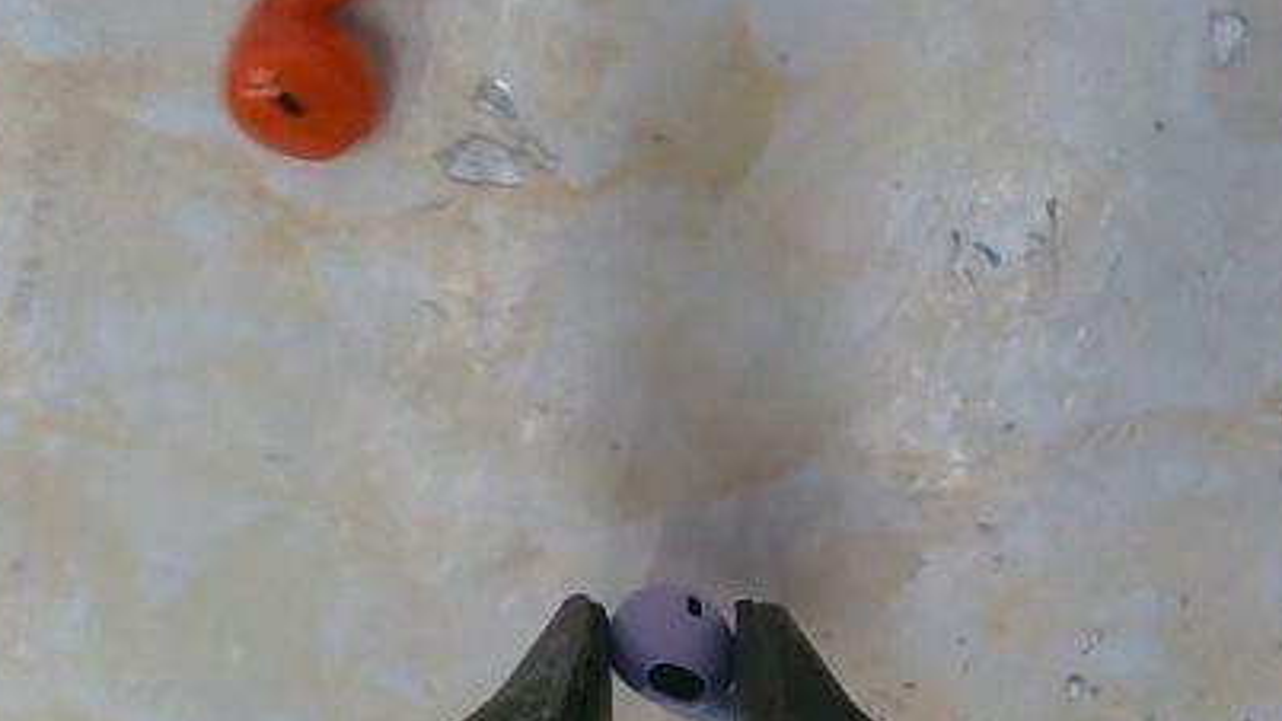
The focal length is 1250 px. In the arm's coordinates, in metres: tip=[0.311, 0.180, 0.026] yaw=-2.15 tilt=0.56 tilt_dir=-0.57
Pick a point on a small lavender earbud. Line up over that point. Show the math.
Small lavender earbud: pixel (671, 639)
Spot straight below the gripper: (685, 629)
Gap right in the image: about -0.001 m
Gap up in the image: about 0.004 m
Image right, in the arm's axes = (cos(yaw), sin(yaw)) = (cos(-2.15), sin(-2.15)) = (-0.547, -0.837)
Image up, in the arm's axes = (-sin(yaw), cos(yaw)) = (0.837, -0.547)
Move = gap right * image right + gap up * image up = -0.001 * (-0.547, -0.837) + 0.004 * (0.837, -0.547) = (0.004, -0.001) m
Goal = tip + move = (0.311, 0.180) + (0.004, -0.001) = (0.315, 0.179) m
Length of the move = sqrt(0.004^2 + (-0.001)^2) = 0.004 m
Lined up already (within 0.02 m)? 0.004 < 0.02, so yes
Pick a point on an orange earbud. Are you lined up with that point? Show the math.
Orange earbud: pixel (304, 90)
Spot straight below the gripper: (685, 629)
Gap right in the image: about -0.039 m
Gap up in the image: about 0.062 m
Image right, in the arm's axes = (cos(yaw), sin(yaw)) = (cos(-2.15), sin(-2.15)) = (-0.547, -0.837)
Image up, in the arm's axes = (-sin(yaw), cos(yaw)) = (0.837, -0.547)
Move = gap right * image right + gap up * image up = -0.039 * (-0.547, -0.837) + 0.062 * (0.837, -0.547) = (0.073, -0.001) m
Goal = tip + move = (0.311, 0.180) + (0.073, -0.001) = (0.384, 0.179) m
Length of the move = sqrt(0.073^2 + (-0.001)^2) = 0.073 m
Lined up (within 0.02 m)? 0.073 >= 0.02, so no
